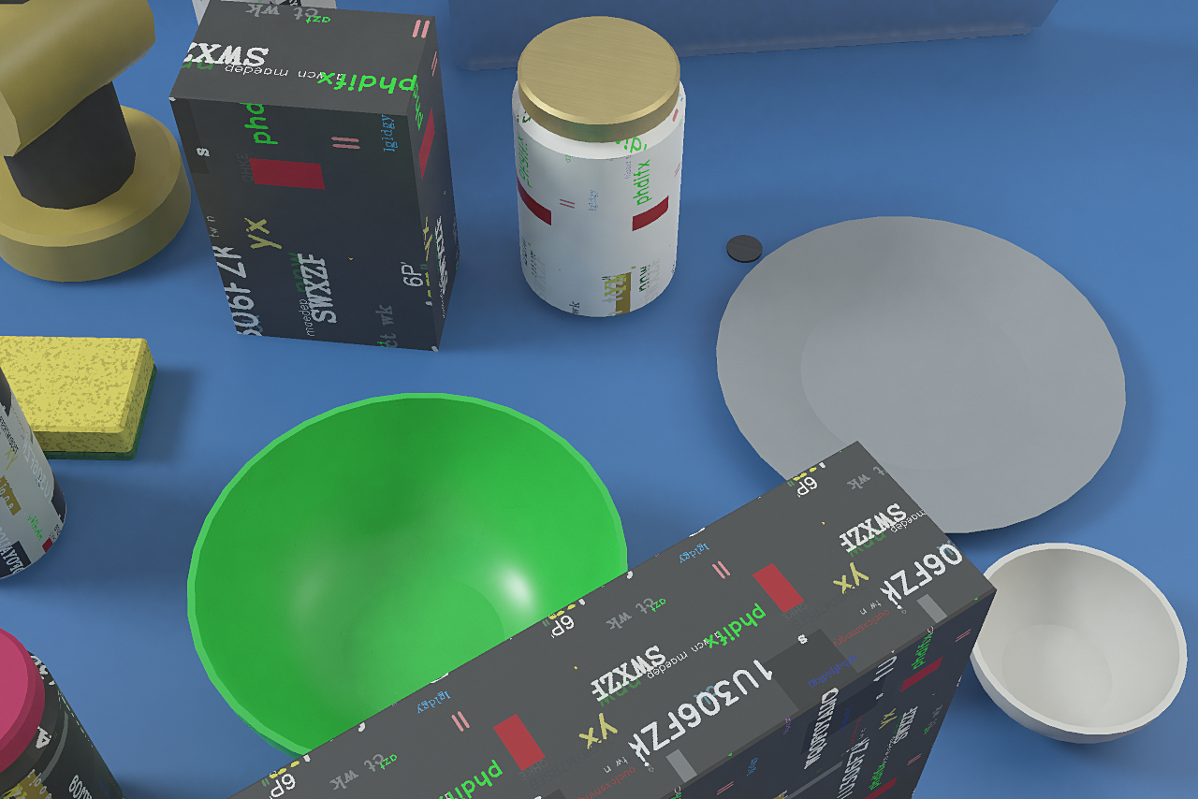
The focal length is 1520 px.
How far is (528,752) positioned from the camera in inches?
13.79

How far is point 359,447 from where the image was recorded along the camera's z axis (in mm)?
682

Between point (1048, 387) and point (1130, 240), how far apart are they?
0.413 ft

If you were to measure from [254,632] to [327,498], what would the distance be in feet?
0.230

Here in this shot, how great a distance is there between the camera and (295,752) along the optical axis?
1.865 ft

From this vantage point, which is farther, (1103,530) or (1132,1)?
(1132,1)

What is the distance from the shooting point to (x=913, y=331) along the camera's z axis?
78.3cm

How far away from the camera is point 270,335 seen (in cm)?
78.3

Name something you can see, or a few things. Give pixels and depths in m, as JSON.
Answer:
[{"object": "bowl", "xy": [388, 557], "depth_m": 0.696}, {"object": "coin", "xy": [744, 249], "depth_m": 0.820}]

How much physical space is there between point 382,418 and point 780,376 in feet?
0.674

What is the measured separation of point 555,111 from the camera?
2.259 feet

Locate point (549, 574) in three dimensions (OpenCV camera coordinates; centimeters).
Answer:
(-2.2, 7.8, 67.7)

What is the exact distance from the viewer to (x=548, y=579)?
0.677m

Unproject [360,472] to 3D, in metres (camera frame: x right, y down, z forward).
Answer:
(-0.108, 0.033, 0.687)

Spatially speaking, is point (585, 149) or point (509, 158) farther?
point (509, 158)

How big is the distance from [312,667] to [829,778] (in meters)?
0.313

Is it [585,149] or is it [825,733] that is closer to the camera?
[825,733]

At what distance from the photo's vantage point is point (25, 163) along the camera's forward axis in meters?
0.768
